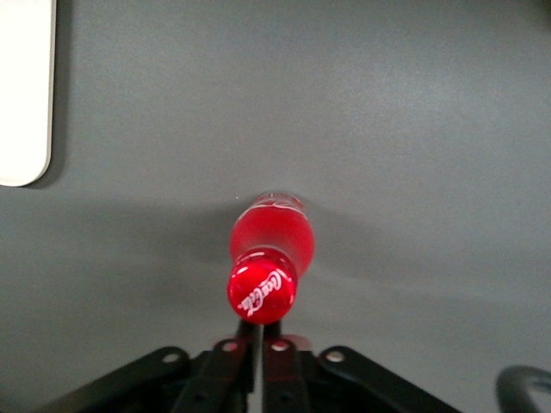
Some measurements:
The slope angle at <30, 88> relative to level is 1 deg.
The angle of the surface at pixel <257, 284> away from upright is 81 deg.
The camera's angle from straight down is 10 deg.
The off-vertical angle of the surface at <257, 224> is 15 deg.
